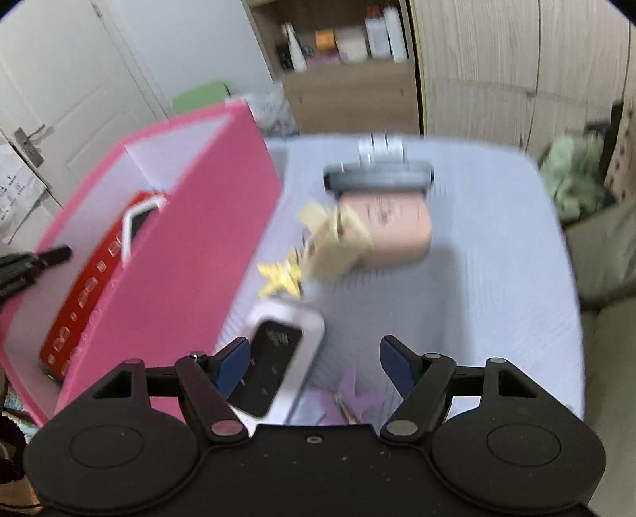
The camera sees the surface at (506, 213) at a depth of 22.3 centimeters.
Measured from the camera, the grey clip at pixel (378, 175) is 21.9 centimeters away.
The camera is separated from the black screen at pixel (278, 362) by 18.5 centimeters.
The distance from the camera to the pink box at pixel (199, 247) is 18.9 centimeters.
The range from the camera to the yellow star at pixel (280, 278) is 22.7 centimeters.
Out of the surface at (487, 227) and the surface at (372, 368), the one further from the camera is the surface at (487, 227).
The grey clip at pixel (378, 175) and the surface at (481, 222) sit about 10.0 centimeters from each other.
